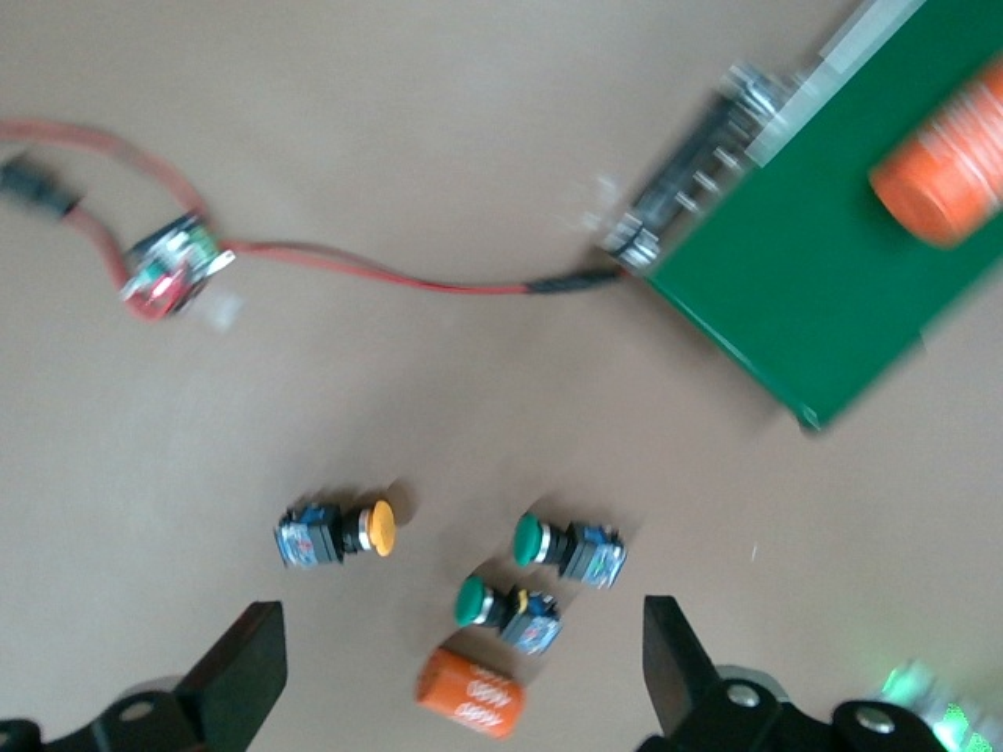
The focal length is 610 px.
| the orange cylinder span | 3.4 in |
